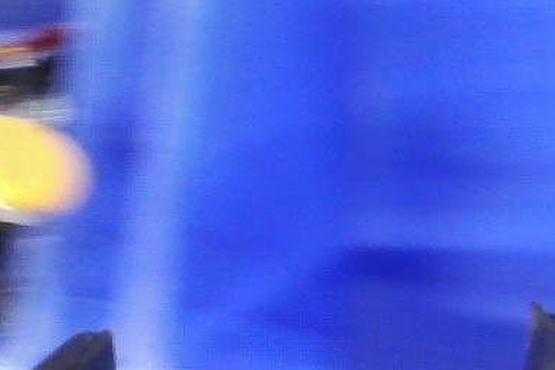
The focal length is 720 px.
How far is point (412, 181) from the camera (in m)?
0.405
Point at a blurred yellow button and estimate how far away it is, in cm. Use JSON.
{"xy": [5, 163], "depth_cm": 22.5}
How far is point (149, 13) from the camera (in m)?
0.337
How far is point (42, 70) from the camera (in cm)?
55.4
